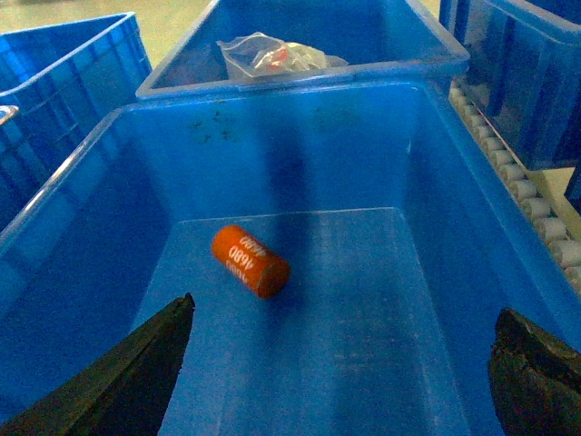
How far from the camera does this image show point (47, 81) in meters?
0.50

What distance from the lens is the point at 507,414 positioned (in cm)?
8.6

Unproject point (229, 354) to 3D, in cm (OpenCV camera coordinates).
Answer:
(-6.3, 11.9, 33.9)

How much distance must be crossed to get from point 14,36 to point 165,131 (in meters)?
0.66

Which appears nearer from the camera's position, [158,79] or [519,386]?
[519,386]

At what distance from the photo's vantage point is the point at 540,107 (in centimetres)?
42.5

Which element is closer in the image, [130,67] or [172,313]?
[172,313]

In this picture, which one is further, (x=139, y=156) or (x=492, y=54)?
(x=492, y=54)

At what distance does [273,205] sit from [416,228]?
0.17 m

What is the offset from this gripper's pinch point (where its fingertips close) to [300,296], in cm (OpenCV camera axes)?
(-0.5, 4.9, 27.4)

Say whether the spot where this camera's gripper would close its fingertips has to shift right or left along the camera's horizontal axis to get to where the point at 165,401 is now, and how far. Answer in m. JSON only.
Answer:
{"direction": "left", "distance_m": 0.041}

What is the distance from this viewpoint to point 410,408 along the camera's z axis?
28.4cm

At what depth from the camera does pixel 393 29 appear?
626 mm

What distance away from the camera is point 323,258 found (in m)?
0.41

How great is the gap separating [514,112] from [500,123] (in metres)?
0.04

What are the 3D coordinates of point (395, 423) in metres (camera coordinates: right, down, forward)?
(0.075, 0.150, 0.277)

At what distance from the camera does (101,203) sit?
330 mm

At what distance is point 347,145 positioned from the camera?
0.39 metres

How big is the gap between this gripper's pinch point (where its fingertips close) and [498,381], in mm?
45

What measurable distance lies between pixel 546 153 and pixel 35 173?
623 mm

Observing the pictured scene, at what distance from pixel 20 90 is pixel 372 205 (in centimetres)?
46.2

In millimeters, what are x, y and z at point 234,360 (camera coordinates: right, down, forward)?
(-57, 122, 334)

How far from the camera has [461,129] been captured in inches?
10.88

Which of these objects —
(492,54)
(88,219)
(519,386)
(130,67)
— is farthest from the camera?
(130,67)

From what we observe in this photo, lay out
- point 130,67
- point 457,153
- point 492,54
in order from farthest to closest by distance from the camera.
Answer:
point 130,67, point 492,54, point 457,153

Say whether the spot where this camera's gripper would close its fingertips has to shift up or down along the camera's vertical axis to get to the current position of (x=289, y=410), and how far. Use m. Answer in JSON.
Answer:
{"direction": "down", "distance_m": 0.127}

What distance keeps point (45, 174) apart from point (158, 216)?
0.17m
